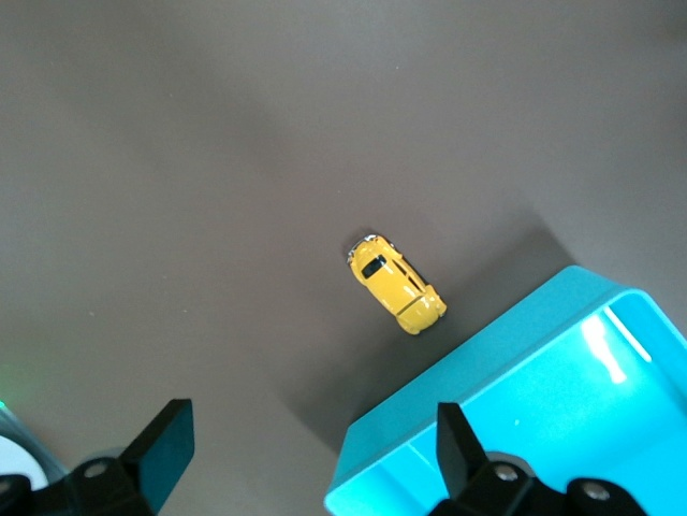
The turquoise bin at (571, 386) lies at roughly 43 centimetres from the camera.
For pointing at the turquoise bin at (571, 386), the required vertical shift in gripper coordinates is down.
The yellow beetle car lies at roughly 38 centimetres from the camera.
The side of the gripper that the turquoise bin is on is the right.
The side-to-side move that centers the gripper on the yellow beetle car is 4 centimetres right.
